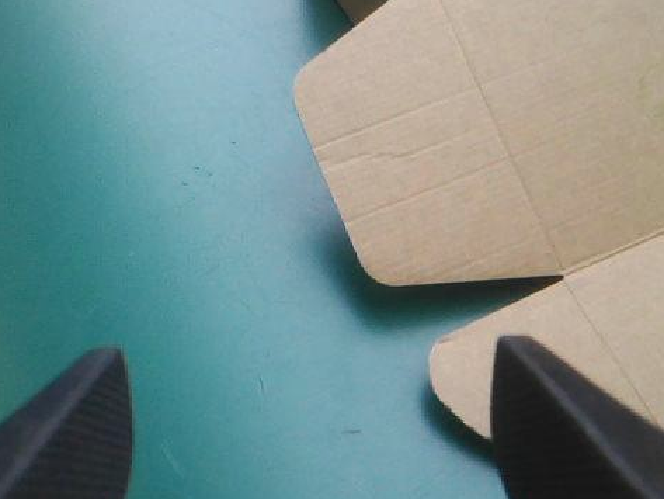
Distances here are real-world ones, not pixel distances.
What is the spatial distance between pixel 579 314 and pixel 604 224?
1.91 inches

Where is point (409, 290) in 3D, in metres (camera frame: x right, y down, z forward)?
(0.040, 0.021, 0.367)

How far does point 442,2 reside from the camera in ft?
1.102

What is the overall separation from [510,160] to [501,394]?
24.7cm

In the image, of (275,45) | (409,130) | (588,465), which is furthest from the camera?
(275,45)

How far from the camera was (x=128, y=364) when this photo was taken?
13.81 inches

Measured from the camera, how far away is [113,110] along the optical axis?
1.448ft

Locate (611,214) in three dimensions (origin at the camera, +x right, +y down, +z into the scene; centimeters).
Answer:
(14.1, -1.8, 36.0)

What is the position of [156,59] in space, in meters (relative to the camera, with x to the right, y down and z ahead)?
(-0.120, -0.130, 0.464)

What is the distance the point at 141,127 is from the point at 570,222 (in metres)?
0.261

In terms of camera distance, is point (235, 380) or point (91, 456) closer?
point (91, 456)

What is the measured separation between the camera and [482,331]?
349 millimetres

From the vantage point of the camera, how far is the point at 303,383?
0.344 meters

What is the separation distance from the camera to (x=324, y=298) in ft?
1.207

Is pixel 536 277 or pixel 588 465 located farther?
pixel 536 277

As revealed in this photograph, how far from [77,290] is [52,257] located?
0.091 feet

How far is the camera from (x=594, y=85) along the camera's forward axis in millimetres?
354

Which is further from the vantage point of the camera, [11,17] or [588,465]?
[11,17]

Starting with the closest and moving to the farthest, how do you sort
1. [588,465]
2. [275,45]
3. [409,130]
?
[588,465]
[409,130]
[275,45]

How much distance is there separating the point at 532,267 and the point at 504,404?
0.817 ft

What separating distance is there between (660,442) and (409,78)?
270mm

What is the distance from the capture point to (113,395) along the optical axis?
0.110 m

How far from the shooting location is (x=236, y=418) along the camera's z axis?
0.336 metres
